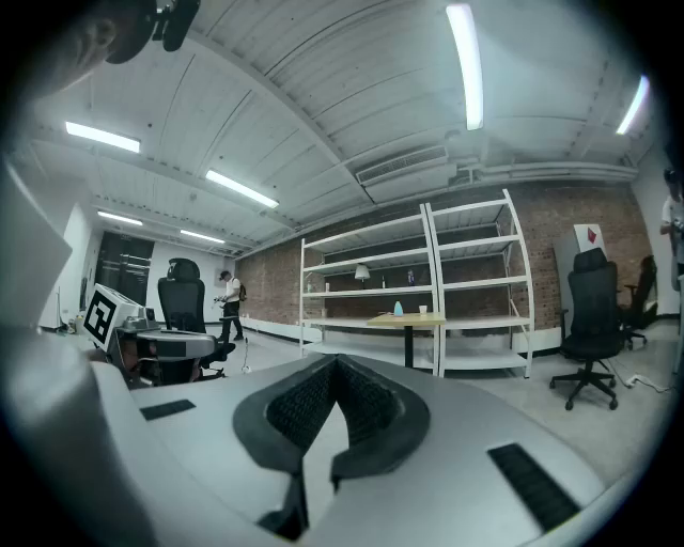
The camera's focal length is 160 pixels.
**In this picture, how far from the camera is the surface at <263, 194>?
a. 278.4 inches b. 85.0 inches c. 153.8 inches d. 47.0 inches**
b

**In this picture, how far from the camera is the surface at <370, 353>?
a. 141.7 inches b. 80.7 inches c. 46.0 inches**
b

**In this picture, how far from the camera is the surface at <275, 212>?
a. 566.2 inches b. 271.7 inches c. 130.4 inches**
c

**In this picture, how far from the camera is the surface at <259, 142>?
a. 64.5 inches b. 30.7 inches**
a

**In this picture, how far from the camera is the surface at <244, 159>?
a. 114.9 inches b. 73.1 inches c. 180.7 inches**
b

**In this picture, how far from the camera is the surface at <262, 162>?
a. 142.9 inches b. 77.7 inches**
b

